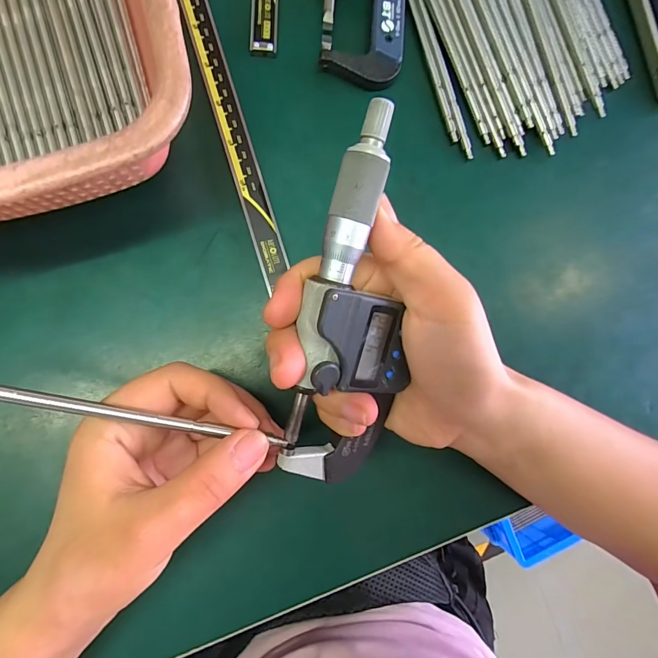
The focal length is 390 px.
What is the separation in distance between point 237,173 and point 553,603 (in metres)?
1.218

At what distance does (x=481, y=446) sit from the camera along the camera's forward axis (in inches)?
7.16

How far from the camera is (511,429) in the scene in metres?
0.172

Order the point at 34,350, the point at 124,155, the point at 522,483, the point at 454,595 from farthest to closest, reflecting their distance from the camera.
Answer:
the point at 454,595
the point at 34,350
the point at 522,483
the point at 124,155

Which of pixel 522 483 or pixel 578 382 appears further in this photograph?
pixel 578 382

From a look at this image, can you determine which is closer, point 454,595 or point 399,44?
point 399,44

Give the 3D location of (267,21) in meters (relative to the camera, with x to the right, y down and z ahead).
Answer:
(-0.039, -0.192, 0.243)

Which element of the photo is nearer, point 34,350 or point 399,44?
point 34,350

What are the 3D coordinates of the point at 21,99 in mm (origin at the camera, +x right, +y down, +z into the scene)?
(-166, -124, 211)

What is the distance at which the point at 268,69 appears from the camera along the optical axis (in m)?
0.245

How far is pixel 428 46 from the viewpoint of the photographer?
0.252 meters

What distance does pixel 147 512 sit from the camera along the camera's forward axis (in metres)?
0.139

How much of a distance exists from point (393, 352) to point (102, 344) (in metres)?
0.165

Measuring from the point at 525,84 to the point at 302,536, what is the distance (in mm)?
313

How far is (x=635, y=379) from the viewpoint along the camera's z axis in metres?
0.253

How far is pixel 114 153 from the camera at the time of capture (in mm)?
155

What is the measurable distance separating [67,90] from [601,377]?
13.92 inches

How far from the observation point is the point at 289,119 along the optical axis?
0.795ft

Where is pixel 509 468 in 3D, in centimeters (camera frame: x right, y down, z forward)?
(8.7, 6.7, 18.9)

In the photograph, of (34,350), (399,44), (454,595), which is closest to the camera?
(34,350)

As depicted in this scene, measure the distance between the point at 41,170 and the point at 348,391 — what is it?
148 mm

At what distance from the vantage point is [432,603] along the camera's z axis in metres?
0.330
